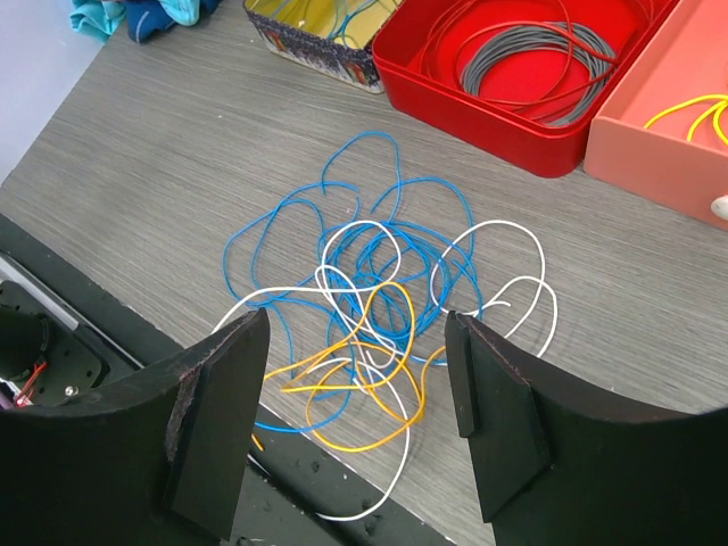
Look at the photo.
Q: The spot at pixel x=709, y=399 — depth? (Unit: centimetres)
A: around 26.1 cm
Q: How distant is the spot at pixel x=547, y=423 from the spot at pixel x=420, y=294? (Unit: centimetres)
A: around 26.5 cm
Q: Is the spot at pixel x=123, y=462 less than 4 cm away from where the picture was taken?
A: no
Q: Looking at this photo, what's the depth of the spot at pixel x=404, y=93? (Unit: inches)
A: around 14.6 in
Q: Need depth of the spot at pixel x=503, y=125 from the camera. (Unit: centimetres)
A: around 31.5 cm
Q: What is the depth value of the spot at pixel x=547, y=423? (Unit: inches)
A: around 2.9 in
